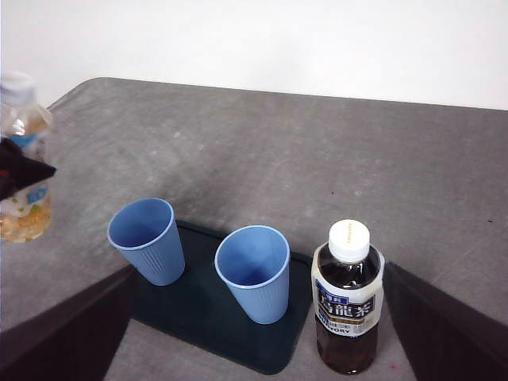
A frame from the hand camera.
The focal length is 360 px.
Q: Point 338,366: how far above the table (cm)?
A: It's 1.8 centimeters up.
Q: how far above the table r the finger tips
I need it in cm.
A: The drop is 32.6 centimeters.
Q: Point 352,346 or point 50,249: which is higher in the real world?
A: It's point 352,346.
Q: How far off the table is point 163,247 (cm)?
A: Its height is 8.7 centimeters.
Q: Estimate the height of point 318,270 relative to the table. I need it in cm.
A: It's 17.1 centimeters up.
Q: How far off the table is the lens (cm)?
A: The camera is at 43.3 centimeters.
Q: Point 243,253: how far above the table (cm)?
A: It's 7.4 centimeters up.
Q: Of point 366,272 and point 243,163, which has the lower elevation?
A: Point 243,163 is lower.
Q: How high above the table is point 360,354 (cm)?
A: Its height is 5.0 centimeters.
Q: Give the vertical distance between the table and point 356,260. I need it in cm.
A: Its height is 19.1 centimeters.
